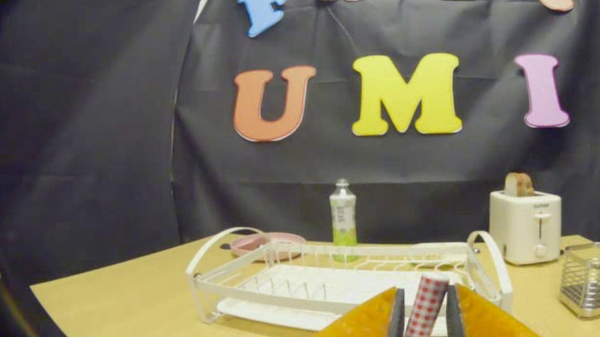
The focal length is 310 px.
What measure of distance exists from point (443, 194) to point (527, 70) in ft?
1.850

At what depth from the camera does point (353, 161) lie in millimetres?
952

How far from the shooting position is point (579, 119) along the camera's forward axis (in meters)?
0.679

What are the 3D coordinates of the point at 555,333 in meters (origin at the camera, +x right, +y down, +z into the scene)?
(0.272, 0.239, 0.219)

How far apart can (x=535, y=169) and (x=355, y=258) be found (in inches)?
25.32

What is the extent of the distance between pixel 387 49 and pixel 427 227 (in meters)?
0.681

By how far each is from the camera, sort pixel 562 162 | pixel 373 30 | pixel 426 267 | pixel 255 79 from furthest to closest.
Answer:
pixel 255 79, pixel 373 30, pixel 562 162, pixel 426 267

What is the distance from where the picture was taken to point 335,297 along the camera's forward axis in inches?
17.82

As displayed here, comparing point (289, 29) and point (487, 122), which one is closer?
point (487, 122)

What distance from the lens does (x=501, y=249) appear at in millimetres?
552

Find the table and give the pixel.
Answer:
(117, 324)

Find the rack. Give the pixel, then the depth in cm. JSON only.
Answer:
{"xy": [260, 282], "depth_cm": 52.1}

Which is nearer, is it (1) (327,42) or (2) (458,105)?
(2) (458,105)

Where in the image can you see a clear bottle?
[343,211]

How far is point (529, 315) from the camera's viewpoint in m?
0.284

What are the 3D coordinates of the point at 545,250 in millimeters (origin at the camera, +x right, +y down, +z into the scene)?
(466, 199, 446)

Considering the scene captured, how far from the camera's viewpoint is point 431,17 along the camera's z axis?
87.6 centimetres

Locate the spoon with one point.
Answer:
[422,327]

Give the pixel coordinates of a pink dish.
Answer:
(259,240)

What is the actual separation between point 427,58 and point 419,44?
0.213 feet

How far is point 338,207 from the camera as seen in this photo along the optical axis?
0.696 m

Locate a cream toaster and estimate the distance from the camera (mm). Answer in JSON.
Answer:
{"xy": [525, 224], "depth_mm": 472}

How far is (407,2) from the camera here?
90.9 centimetres
